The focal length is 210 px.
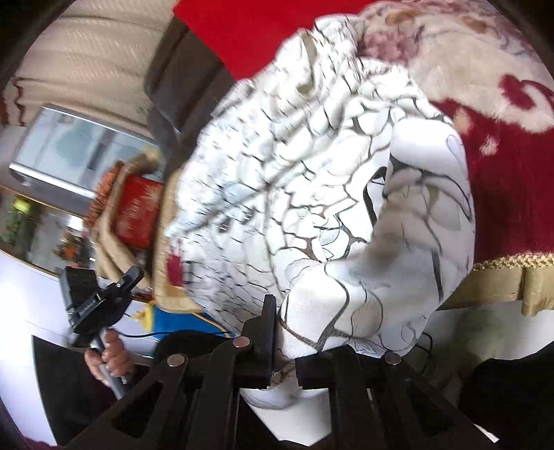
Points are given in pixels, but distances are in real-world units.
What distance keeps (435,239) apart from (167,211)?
0.835 m

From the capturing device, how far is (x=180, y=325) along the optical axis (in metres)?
0.805

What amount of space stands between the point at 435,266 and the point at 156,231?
0.852m

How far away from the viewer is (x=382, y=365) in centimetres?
6.9

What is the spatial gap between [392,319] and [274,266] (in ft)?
0.375

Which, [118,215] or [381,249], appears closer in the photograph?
[381,249]

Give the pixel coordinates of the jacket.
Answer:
(329, 173)

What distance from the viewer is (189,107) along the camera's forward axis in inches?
23.94

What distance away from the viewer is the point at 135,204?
0.683 meters

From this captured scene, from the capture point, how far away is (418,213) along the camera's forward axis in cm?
8.2

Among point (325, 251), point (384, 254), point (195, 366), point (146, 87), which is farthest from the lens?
point (146, 87)

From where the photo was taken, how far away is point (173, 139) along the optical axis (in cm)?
79.3

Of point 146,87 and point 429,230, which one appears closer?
point 429,230

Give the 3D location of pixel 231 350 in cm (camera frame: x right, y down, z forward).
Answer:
(-2.0, 4.2, 7.6)

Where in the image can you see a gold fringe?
(502, 263)

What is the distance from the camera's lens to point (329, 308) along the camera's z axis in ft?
0.281

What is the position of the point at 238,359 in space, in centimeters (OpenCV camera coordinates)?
(-1.6, 4.4, 7.2)

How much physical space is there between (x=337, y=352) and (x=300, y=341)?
0.017 meters

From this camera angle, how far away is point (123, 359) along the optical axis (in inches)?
8.62
